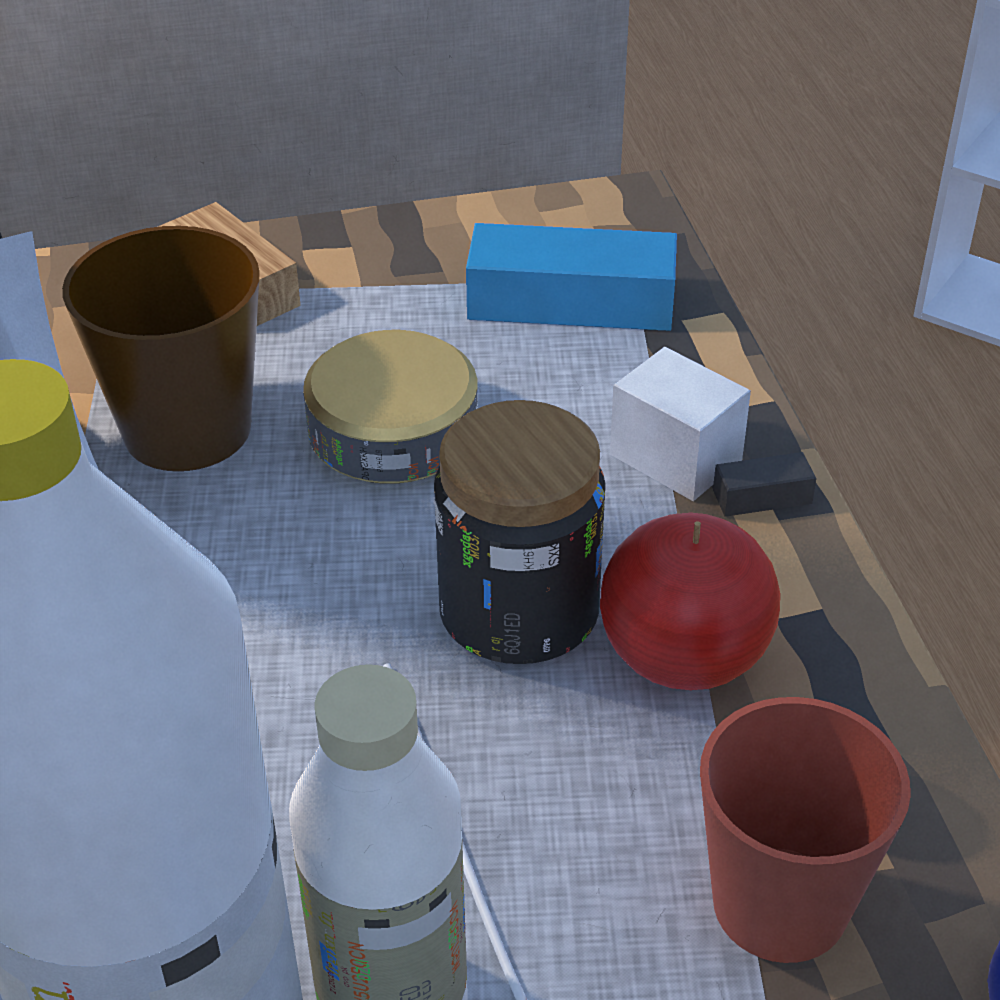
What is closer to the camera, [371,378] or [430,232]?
[371,378]

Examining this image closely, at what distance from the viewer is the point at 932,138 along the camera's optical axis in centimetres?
280.7

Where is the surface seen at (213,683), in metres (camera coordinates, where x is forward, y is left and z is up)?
(0.405, 0.070, -0.045)

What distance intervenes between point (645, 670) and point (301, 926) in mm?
172

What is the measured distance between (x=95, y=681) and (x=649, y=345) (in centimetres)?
54.6

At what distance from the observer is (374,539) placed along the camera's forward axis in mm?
779

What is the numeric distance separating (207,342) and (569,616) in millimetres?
208

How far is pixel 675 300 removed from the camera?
916 millimetres

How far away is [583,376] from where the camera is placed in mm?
867

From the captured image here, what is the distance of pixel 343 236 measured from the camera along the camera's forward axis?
3.160 feet

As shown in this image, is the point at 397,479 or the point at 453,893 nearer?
the point at 453,893

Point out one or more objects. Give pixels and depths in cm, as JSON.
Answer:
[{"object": "block", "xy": [571, 276], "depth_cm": 87.6}, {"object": "cup", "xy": [174, 375], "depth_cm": 76.2}]

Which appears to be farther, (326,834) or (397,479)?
(397,479)

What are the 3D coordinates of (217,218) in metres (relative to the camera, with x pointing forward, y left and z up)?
(0.926, 0.157, 0.156)

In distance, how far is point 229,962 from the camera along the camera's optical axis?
0.47m

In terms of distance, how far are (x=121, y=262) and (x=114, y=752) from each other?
462 millimetres

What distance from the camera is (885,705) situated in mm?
704

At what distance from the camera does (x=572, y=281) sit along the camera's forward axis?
2.881ft
